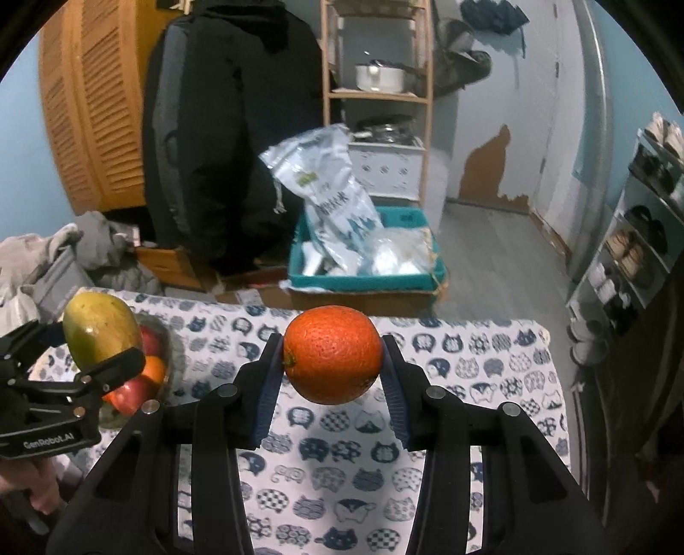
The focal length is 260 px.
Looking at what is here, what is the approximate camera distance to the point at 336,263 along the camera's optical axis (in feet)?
2.056

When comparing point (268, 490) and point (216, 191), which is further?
point (216, 191)

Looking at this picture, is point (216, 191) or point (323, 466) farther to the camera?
point (216, 191)

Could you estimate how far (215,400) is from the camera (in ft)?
0.223

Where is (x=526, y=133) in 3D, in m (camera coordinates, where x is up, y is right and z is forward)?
(0.874, 1.201, 1.101)

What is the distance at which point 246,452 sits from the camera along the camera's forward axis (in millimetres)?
291

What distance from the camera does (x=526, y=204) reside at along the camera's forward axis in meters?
1.424

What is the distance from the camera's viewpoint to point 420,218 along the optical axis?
71.1 centimetres

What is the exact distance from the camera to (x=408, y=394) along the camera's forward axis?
0.245 feet

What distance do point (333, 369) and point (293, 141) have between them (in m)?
0.535

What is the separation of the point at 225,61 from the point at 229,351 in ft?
2.067

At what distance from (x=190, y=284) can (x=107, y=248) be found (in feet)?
1.270

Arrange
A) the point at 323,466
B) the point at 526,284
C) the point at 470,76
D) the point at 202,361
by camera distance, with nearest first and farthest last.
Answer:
the point at 323,466, the point at 202,361, the point at 470,76, the point at 526,284

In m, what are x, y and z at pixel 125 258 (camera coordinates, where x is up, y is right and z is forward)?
(0.074, -0.867, 0.869)

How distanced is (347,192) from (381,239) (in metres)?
0.162

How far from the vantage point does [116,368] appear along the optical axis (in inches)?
4.31

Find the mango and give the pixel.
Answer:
(102, 331)

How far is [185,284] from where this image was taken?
0.987 metres
